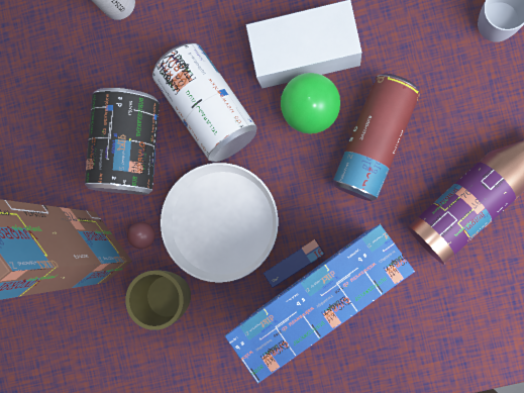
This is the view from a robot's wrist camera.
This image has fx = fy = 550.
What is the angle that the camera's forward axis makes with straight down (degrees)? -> 9
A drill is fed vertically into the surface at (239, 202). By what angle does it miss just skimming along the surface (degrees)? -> 90
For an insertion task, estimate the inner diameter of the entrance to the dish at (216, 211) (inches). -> 5
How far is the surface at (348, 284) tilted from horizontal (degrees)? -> 0
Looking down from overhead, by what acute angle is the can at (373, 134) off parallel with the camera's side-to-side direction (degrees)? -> 67
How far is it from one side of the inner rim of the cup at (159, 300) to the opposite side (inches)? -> 2
